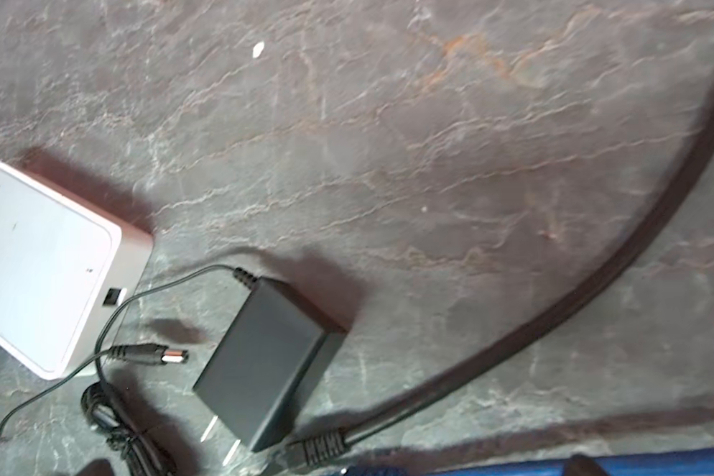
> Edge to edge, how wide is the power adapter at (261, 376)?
0.038 m.
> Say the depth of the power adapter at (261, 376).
0.175 m.
